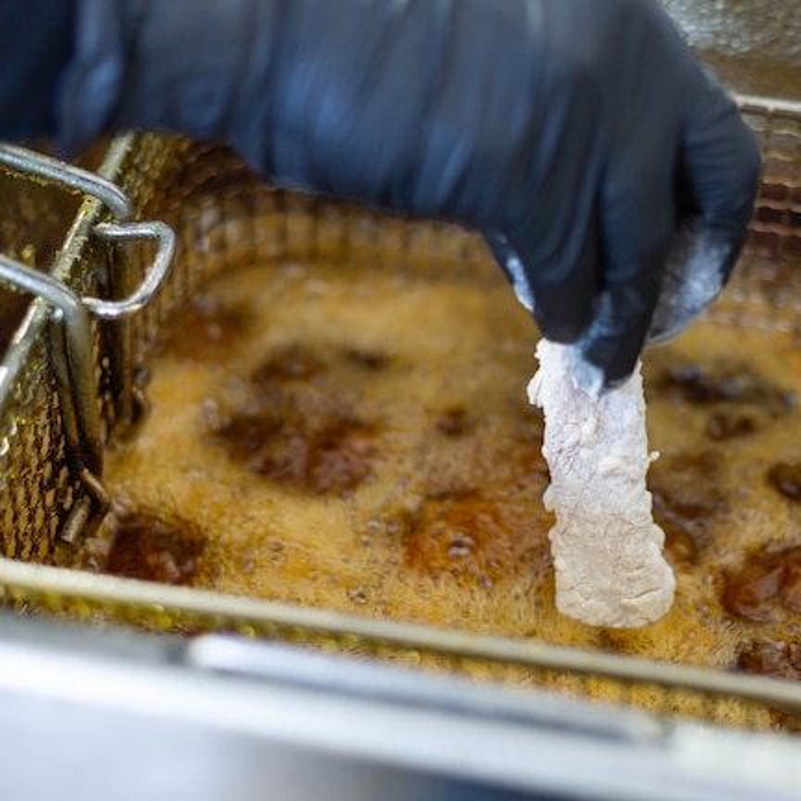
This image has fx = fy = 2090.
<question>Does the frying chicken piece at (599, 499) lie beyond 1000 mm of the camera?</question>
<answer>no</answer>
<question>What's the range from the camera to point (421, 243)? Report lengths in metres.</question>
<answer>approximately 0.748 m</answer>
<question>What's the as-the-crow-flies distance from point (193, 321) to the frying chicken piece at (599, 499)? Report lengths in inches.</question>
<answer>approximately 7.7 in</answer>
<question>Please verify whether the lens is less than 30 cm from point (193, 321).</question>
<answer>no</answer>
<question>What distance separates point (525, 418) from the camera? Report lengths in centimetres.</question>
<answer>approximately 69.2 cm</answer>
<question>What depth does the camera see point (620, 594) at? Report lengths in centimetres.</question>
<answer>approximately 60.7 cm</answer>
